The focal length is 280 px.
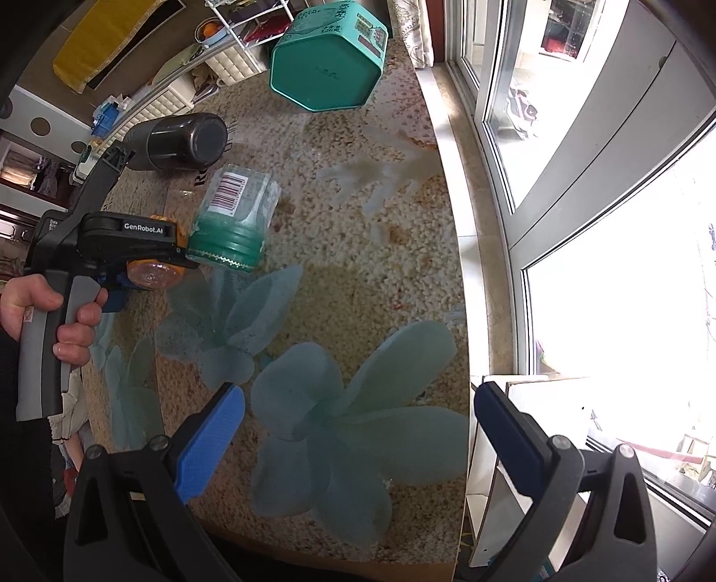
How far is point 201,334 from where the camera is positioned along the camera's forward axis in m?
0.240

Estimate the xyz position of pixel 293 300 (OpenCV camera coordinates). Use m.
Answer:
(-0.055, -0.003, 0.221)

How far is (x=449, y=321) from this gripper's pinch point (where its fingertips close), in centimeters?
9.4

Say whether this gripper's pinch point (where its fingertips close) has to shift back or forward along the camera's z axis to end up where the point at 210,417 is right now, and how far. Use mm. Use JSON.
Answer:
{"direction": "back", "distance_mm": 47}

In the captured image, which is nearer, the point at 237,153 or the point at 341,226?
the point at 341,226

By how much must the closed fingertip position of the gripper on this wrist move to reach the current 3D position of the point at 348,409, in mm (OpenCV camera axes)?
(-11, 45, 74)

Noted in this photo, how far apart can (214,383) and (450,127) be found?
51.06 inches

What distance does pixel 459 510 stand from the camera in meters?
0.174

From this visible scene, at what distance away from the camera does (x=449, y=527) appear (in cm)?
17.4

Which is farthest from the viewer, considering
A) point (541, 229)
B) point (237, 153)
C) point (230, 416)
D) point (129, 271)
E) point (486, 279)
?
point (486, 279)

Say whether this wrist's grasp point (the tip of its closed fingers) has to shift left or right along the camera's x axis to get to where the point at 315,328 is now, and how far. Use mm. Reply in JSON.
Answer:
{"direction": "left", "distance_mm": 37}

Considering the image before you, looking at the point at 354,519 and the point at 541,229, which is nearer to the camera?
the point at 354,519

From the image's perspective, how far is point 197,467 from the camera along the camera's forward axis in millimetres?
65

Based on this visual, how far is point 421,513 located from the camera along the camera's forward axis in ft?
0.594

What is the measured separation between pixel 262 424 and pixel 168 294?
0.593 feet

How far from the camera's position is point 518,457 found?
0.228 ft

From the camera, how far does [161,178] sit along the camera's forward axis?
0.288 m

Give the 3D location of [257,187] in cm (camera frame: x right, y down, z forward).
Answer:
(-7.9, -8.9, 18.5)

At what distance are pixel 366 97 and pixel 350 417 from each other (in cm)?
28.9

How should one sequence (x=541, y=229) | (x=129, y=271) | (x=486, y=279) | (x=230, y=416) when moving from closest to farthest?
(x=230, y=416)
(x=129, y=271)
(x=541, y=229)
(x=486, y=279)

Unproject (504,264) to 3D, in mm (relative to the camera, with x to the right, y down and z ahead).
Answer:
(544, -151, 934)

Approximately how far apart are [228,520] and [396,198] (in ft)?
1.266

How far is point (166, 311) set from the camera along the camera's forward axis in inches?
10.07

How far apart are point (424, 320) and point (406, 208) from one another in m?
0.090

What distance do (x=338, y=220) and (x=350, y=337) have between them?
0.095 meters

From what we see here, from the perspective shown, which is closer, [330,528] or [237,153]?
[330,528]

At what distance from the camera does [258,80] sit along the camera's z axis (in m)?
0.267
